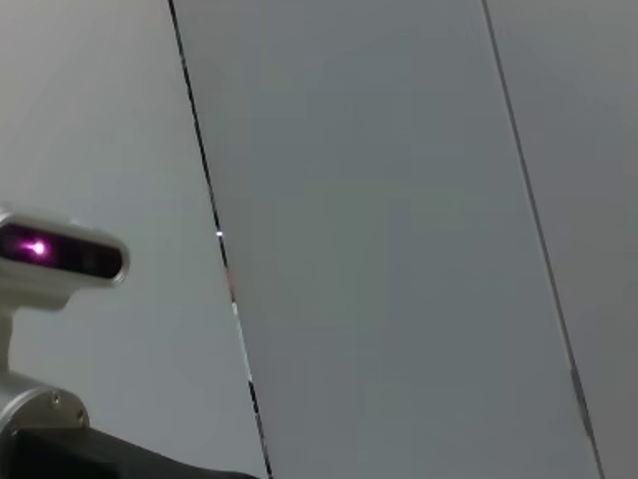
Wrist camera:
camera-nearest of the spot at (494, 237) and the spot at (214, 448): The spot at (494, 237).
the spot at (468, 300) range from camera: 76.8 cm.
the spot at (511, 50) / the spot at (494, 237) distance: 13.4 cm.
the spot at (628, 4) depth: 63.9 cm.
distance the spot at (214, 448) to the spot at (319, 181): 28.8 cm.
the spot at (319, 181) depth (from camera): 90.1 cm.
